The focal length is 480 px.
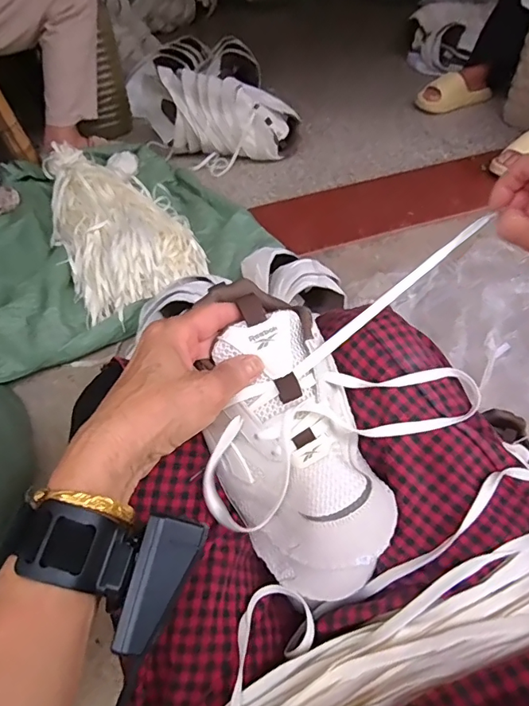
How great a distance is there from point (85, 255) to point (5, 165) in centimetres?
43.7

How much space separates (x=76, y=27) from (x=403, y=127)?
868 millimetres

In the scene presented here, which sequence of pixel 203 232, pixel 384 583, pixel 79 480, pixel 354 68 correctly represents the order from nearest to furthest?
pixel 79 480
pixel 384 583
pixel 203 232
pixel 354 68

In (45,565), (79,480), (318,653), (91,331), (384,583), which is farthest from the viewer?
(91,331)

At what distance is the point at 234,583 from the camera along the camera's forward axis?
330 mm

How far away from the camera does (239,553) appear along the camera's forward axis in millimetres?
339

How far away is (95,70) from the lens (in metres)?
1.235

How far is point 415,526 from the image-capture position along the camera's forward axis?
339 millimetres

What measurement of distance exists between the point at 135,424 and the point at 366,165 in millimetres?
1168

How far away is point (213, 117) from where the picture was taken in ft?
3.976

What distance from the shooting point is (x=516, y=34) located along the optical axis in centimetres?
123.7

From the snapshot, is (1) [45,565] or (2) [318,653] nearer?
(1) [45,565]

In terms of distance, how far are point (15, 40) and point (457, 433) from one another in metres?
1.279

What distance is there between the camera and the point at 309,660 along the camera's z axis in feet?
0.977

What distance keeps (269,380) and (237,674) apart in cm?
19.0

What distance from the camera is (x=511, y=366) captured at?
882mm

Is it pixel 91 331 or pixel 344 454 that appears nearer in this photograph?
pixel 344 454

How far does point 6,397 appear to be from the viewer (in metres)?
0.759

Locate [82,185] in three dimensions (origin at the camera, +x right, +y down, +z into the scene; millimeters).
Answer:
(-395, -361, 1051)

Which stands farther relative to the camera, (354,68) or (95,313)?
(354,68)

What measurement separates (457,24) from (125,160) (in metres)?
1.164

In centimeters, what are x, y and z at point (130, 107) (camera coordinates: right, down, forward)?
(-39.0, -70.5, 142.2)

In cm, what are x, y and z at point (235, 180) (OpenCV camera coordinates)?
(-7.4, -43.6, 124.8)
